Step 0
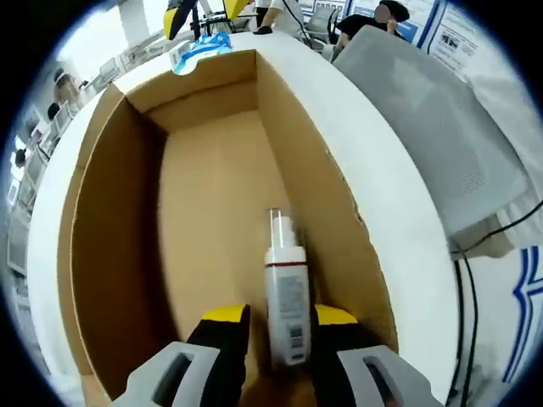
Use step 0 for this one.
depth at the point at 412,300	0.14m
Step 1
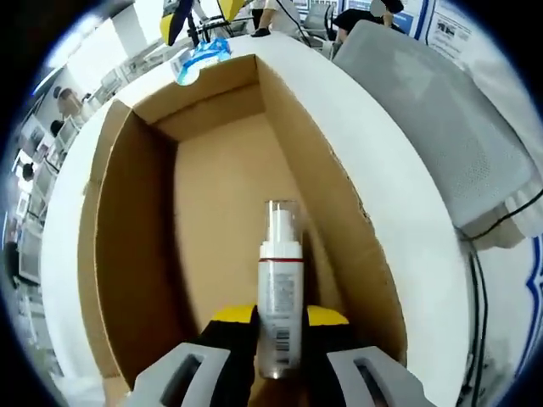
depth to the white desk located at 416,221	0.16m
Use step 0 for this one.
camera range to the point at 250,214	0.16m
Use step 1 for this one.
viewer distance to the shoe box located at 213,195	0.17m
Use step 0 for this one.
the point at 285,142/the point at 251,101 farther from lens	The point at 251,101
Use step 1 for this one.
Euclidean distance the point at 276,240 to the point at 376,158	0.17m
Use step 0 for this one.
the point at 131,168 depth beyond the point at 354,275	0.04m
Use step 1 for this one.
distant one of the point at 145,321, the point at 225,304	The point at 225,304
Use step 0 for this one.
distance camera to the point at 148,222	0.14m
